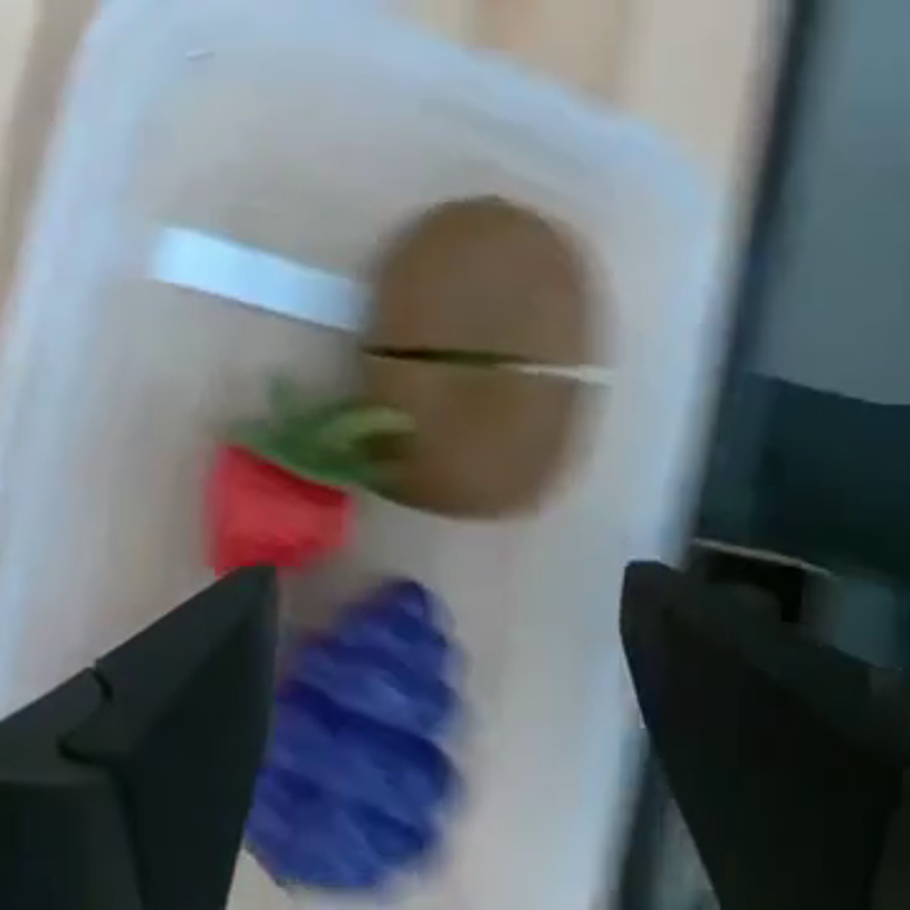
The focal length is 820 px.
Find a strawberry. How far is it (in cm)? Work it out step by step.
Pixel: (294, 463)
Edge pixels: (226, 445), (351, 516)
Size in the image = sqrt((351 - 226)^2 + (516 - 445)^2) = 144 px
True size ≈ 2.9 cm
Depth = focal length * true size / size in the image = 820 * 2.9 / 144 = 16.5 cm
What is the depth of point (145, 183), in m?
0.175
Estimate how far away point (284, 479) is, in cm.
16.3
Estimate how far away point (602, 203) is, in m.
0.213
